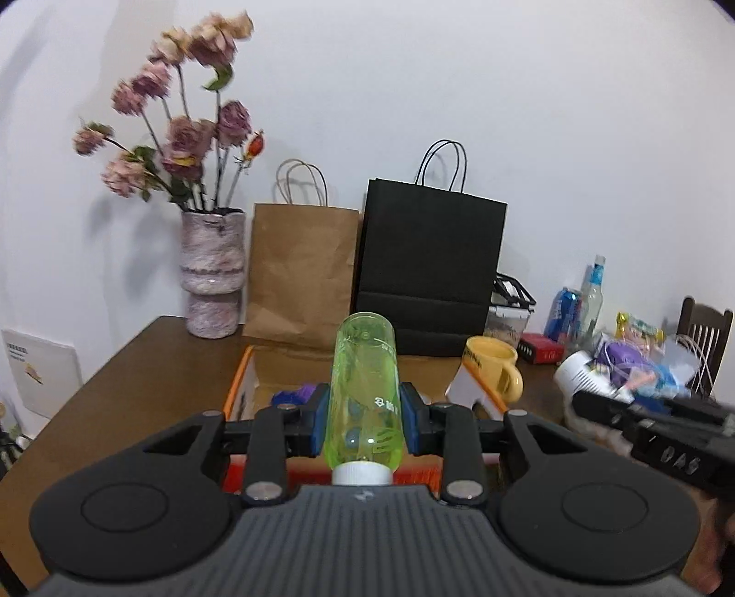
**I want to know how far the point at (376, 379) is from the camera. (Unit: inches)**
5.5 in.

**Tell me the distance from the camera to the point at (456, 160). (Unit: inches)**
25.4 in.

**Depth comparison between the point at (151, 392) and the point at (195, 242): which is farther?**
The point at (195, 242).

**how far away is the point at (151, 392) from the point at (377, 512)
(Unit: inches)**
19.4 in.

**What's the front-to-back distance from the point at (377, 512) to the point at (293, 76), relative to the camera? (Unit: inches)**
20.1 in.

